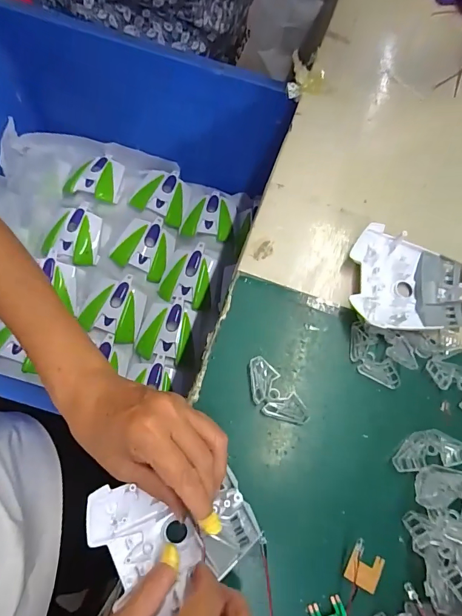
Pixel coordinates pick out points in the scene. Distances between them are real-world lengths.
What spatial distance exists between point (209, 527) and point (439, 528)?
175 millimetres

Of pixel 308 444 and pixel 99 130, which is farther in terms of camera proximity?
pixel 99 130

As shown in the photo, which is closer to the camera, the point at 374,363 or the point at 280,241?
the point at 374,363

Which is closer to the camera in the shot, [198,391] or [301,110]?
[198,391]

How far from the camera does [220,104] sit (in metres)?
0.599

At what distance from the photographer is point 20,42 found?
1.917 feet

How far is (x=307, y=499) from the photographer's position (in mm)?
306

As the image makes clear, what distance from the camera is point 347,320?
369 millimetres

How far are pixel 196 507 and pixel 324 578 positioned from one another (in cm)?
12.5

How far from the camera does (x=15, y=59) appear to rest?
0.603 m

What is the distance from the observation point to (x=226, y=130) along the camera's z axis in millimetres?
637

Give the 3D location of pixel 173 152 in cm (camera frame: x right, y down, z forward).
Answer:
(-9.8, -26.4, 70.5)

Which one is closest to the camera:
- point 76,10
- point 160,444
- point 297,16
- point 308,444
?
point 160,444

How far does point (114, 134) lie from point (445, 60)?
49.7cm

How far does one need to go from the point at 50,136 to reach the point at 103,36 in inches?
9.48

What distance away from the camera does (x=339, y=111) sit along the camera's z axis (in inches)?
18.94

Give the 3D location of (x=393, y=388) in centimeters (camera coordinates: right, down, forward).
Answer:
(14.4, 7.3, 34.7)

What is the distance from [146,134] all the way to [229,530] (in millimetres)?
622

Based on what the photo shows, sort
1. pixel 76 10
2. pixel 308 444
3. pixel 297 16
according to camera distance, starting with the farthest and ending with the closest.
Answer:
pixel 297 16 > pixel 76 10 > pixel 308 444

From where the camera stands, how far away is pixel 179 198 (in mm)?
714

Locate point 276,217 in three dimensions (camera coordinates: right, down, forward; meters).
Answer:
(0.046, -0.089, 0.407)

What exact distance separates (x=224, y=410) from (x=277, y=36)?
2.999 feet

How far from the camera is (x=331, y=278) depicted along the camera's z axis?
0.384m
